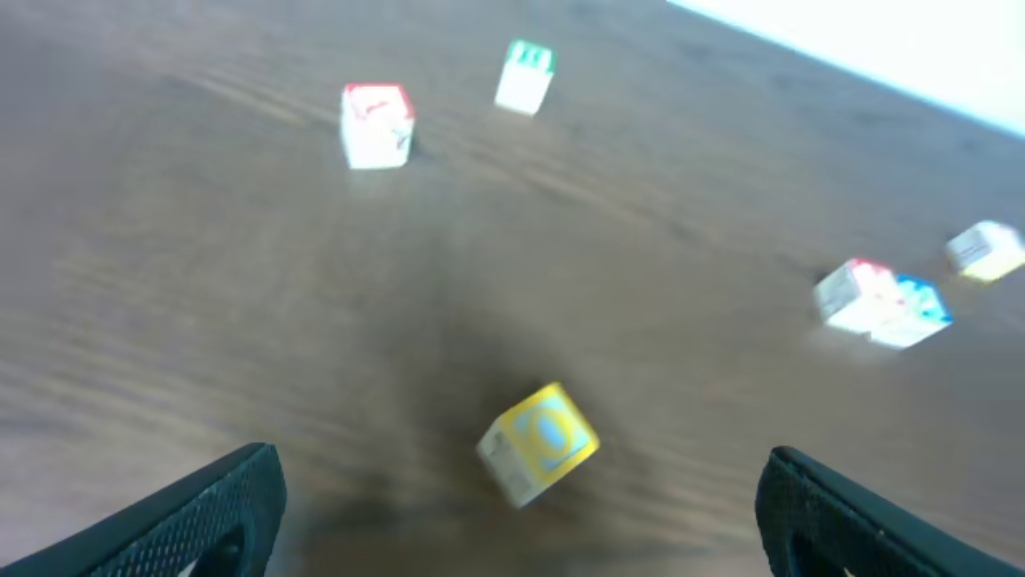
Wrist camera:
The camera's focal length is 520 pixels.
Q1. How long is the yellow block at (537,444), as best you can tell? Answer in a sentence.
A1. The longest side of the yellow block at (537,444) is approximately 4.3 cm.

Q2. How broad is the yellow block at (537,444)? Answer in a sentence.
A2. For the yellow block at (537,444), the width is 3.1 cm.

Q3. The yellow block at (537,444) — depth? Answer in a sentence.
A3. The camera depth at the yellow block at (537,444) is 18.9 cm.

